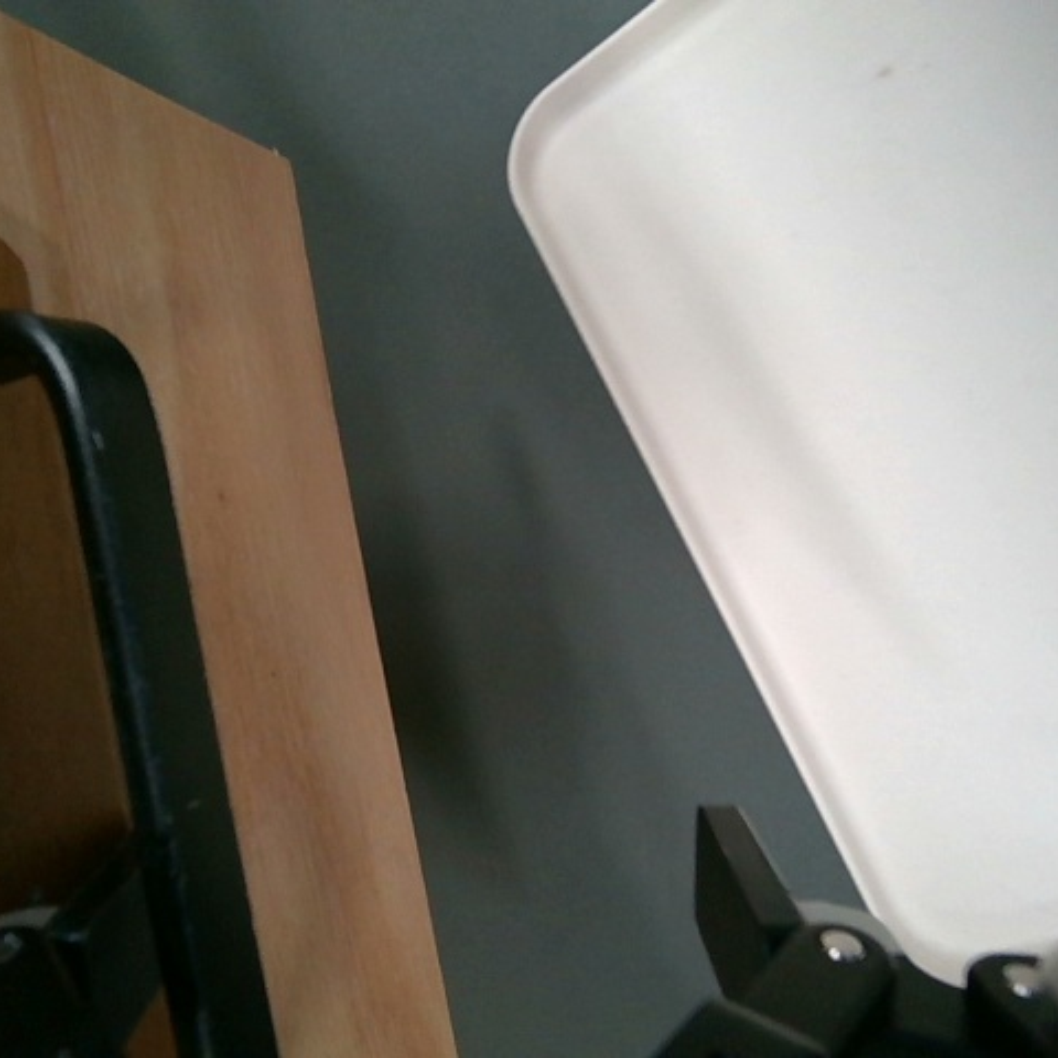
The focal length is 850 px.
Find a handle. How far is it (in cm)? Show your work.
Pixel: (195, 880)
Edges: (12, 314), (266, 995)
Size in pixels = sqrt((266 - 12)**2 + (995 - 314)**2) = 727 px
Actual size ~ 10.6 cm
Distance = focal length * actual size / size in pixels = 850 * 10.6 / 727 = 12.4 cm
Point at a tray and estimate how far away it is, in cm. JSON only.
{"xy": [860, 243], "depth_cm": 30.5}
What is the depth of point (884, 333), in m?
0.305
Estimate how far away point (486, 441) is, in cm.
37.8
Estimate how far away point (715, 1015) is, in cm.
7.7
